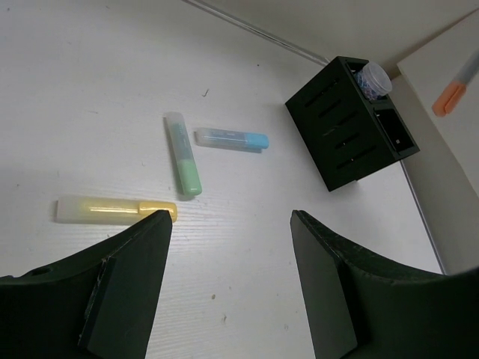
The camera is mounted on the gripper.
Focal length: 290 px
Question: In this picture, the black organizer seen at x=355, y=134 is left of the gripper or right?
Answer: Confirmed: right.

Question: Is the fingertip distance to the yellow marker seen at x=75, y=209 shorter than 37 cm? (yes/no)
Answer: yes

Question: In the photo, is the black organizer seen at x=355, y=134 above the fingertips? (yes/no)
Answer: Yes.

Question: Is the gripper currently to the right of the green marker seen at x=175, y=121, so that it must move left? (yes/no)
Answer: yes

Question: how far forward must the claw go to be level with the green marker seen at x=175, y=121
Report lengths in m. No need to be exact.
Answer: About 0.22 m.

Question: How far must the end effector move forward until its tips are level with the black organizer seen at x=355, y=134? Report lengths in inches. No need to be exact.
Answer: The black organizer seen at x=355, y=134: 11 in.

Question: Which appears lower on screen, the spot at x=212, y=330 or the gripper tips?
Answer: The spot at x=212, y=330 is lower in the picture.

